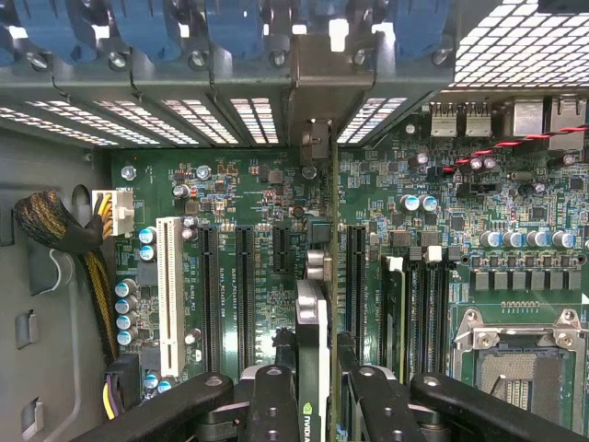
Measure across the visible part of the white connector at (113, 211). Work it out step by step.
Physical span ≈ 2.3 cm
Endpoints: (113, 190), (113, 235)
Apparent span = 235 - 190 = 45 px
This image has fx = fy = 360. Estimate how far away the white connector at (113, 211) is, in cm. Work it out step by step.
Distance = focal length * physical span / apparent span = 360 * 2.3 / 45 = 18.4 cm
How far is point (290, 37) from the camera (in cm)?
9.1
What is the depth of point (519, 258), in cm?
20.5
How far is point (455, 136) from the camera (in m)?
0.187
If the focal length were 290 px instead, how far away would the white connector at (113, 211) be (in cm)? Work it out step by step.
Distance = focal length * physical span / apparent span = 290 * 2.3 / 45 = 14.8 cm
